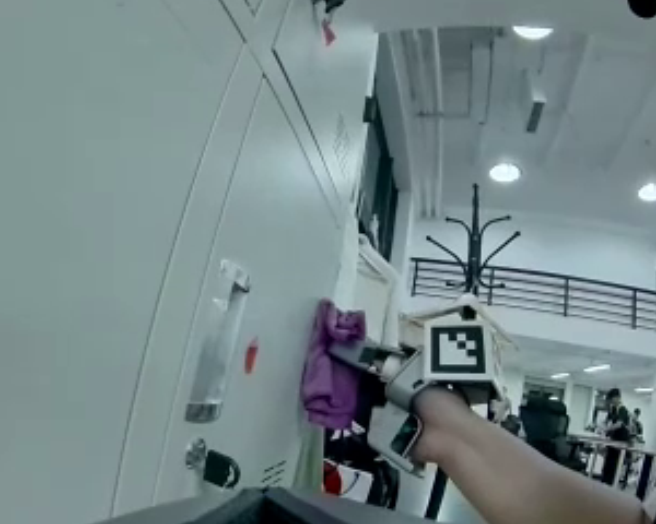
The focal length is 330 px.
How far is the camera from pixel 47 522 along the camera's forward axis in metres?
0.08

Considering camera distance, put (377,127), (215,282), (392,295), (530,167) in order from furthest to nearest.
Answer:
(530,167), (377,127), (392,295), (215,282)

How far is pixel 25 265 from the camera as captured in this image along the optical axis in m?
0.09

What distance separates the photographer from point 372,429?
315 mm

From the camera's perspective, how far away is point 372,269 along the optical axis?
1384 mm

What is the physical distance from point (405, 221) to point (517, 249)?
2348mm

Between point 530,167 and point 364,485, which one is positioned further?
point 530,167

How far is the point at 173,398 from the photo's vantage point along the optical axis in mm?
163

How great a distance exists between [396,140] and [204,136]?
18.074 ft

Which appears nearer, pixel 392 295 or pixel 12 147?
pixel 12 147

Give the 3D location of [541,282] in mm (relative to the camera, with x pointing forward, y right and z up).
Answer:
(6069, 4111, -264)

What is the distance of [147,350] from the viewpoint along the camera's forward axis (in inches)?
5.64

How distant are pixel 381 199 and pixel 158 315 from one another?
5.31 m

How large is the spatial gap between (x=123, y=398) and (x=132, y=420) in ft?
0.05

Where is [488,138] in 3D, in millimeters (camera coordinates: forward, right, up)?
(5431, 2683, 2093)

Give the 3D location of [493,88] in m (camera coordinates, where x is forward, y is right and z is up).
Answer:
(4.621, 2.431, 2.564)

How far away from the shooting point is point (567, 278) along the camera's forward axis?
5835mm

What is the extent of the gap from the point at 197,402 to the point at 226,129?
0.580ft

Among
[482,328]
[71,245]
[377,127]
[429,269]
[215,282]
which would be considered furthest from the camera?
[429,269]

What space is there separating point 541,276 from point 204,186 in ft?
23.41

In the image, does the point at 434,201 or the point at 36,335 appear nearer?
the point at 36,335

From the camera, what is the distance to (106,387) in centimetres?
11.7

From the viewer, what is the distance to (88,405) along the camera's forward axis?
10.7cm
